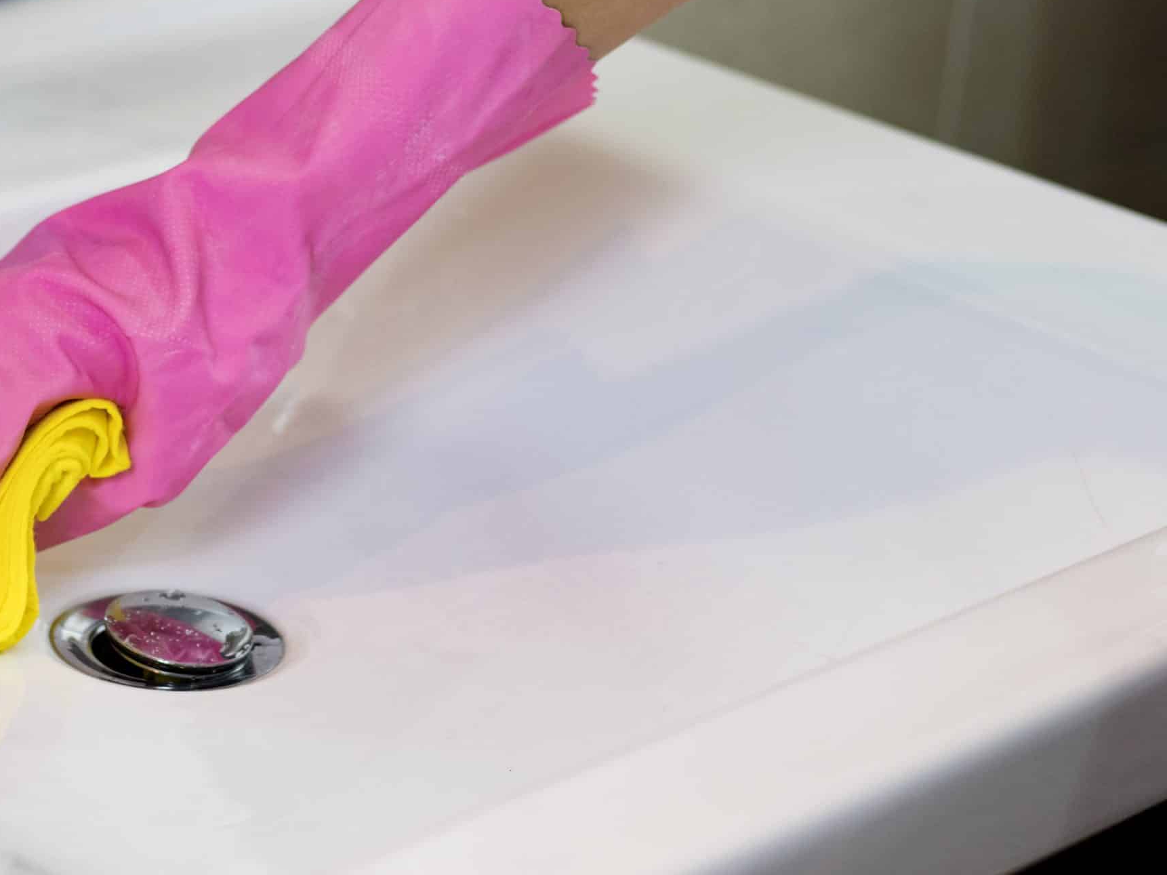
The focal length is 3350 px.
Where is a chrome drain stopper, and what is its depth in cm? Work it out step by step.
Location: (167, 641)
Opposite edges: (52, 634), (284, 648)
Size in pixels = √((284 - 52)² + (648 - 634)²) = 232 px
Physical size ≈ 6.4 cm
Depth = focal length × physical size / size in pixels = 3350 × 6.4 / 232 = 92.4 cm
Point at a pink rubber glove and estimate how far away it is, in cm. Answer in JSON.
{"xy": [180, 280], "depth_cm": 88.1}
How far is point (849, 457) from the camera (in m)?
0.979
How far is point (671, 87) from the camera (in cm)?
114.2
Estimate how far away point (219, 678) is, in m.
0.900
